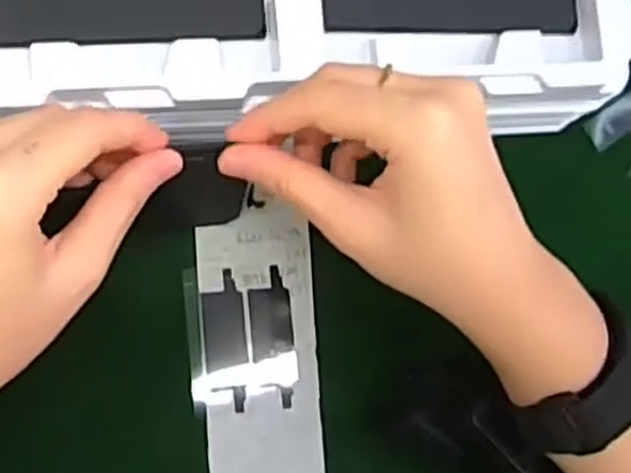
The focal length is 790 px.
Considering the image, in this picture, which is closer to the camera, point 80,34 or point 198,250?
point 80,34

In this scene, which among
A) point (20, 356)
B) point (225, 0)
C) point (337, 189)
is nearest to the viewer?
point (20, 356)

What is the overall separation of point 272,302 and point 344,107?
111mm

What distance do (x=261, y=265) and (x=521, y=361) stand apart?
0.115 m

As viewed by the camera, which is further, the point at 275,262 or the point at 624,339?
the point at 275,262

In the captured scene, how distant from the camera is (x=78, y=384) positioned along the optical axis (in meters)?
0.313

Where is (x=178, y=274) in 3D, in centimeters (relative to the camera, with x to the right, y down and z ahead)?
(-5.9, 1.7, 33.2)

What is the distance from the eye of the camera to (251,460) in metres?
0.328

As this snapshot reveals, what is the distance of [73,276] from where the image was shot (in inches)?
10.02

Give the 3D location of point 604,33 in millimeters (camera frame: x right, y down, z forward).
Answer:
(114, -80, 340)

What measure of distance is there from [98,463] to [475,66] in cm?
22.3

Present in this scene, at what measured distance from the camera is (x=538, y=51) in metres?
0.339

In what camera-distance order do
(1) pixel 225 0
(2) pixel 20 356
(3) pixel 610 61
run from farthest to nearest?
(3) pixel 610 61
(1) pixel 225 0
(2) pixel 20 356

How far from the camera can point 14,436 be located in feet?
0.980

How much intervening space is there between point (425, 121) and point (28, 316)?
14.0 cm

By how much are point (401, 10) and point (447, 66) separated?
29 millimetres

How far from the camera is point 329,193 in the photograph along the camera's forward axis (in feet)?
0.904

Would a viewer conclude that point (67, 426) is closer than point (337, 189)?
No

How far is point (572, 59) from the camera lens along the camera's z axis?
1.117ft

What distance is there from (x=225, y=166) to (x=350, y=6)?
0.300 ft

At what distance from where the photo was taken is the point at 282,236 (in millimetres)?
347

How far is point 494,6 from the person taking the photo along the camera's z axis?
0.337m

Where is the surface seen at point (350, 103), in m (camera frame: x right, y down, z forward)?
(0.010, -0.042, 0.260)
